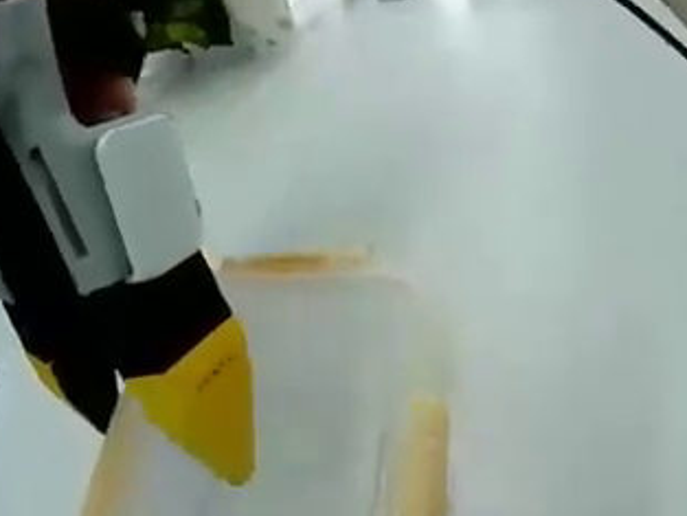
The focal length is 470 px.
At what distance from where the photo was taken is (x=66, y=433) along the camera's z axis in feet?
0.81

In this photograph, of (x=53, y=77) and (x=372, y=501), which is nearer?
(x=53, y=77)

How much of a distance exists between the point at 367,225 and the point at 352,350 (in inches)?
3.42

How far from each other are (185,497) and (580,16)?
55.8 centimetres

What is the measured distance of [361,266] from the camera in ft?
0.86

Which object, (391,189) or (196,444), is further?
(391,189)

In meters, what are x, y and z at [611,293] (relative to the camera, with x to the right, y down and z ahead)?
(0.134, 0.013, 0.206)

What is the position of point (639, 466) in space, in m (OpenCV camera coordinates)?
(0.124, 0.081, 0.149)

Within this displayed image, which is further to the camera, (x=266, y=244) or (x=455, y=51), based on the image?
(x=455, y=51)

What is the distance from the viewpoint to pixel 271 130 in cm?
39.8

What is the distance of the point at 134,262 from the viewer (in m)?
0.08

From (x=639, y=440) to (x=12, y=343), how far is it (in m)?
0.45

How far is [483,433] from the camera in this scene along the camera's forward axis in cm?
18.2

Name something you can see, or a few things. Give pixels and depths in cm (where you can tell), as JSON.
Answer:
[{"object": "clear plastic container", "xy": [301, 455]}, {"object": "black cable", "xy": [679, 47]}, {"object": "white table", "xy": [604, 279], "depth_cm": 21.1}]

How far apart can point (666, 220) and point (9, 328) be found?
0.52 m

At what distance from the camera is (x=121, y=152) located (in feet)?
0.26

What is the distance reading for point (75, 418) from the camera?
253 millimetres

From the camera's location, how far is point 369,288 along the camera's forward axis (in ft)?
0.82
